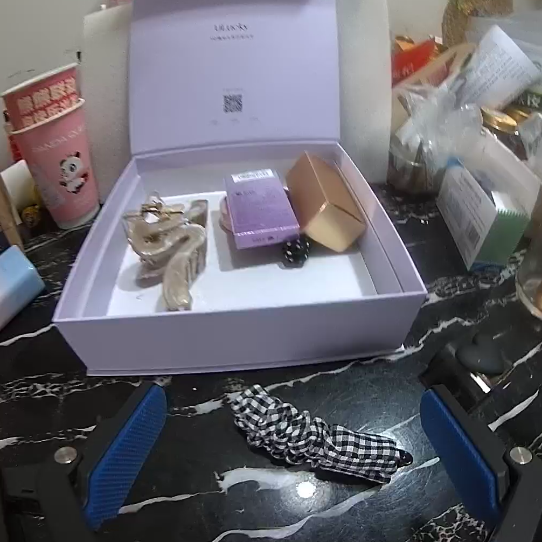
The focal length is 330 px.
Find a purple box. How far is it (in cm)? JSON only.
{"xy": [257, 208], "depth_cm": 26.4}
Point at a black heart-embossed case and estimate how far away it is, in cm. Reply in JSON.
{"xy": [480, 356], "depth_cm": 17.9}
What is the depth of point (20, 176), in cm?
31.1
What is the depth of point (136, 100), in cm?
27.9
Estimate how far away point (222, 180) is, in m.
0.342
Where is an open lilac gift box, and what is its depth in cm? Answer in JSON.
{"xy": [238, 338], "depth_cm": 18.5}
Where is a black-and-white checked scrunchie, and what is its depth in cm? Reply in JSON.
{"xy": [319, 437], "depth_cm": 15.7}
